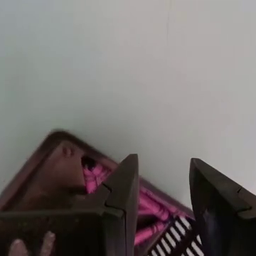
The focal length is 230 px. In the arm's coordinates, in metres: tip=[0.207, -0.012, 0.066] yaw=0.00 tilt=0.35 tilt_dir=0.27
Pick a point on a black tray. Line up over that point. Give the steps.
Black tray: at (49, 177)
Spot straight below the gripper: (123, 128)
Error right in the image ~ -0.057 m
Error up in the image ~ -0.031 m
Image right, in the arm's axes = (cos(yaw), sin(yaw)) = (cos(0.00), sin(0.00)) = (1.000, 0.000)
Image up, in the arm's axes = (-sin(yaw), cos(yaw)) = (0.000, 1.000)
Move = error right * image right + error up * image up = -0.057 * (1.000, 0.000) + (-0.031) * (0.000, 1.000) = (-0.057, -0.031) m
Target = tip + move = (0.207, -0.012) + (-0.057, -0.031) = (0.150, -0.043) m
Length of the move = sqrt((-0.057)**2 + (-0.031)**2) = 0.065 m
Lined up already (within 0.02 m)? 0.065 >= 0.02, so no
